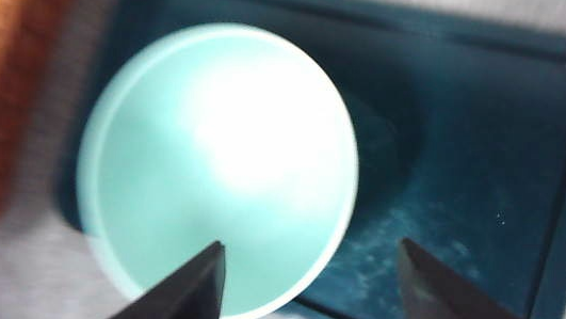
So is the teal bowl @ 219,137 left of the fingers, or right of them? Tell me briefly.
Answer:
For alignment with the teal bowl @ 219,137, the direction of travel is left.
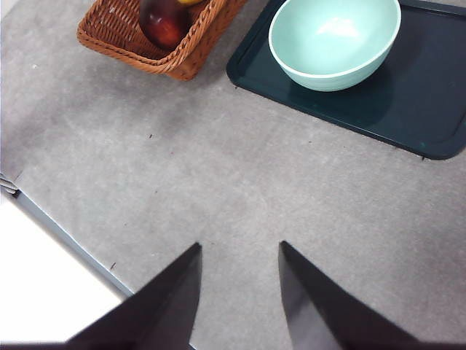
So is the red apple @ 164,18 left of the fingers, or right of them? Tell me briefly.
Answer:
For alignment with the red apple @ 164,18, the direction of travel is left.
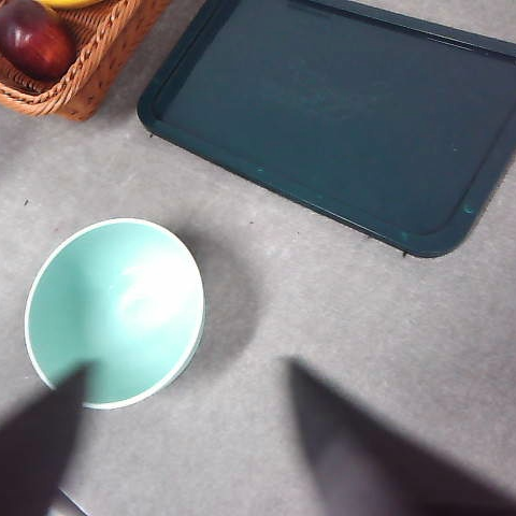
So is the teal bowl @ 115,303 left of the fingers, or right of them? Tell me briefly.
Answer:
For alignment with the teal bowl @ 115,303, the direction of travel is left.
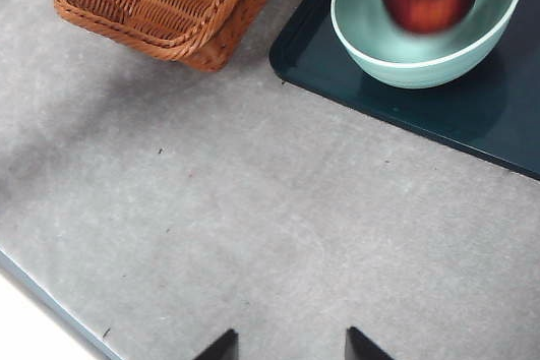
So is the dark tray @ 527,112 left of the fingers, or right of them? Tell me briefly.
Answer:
For alignment with the dark tray @ 527,112, the direction of travel is right.
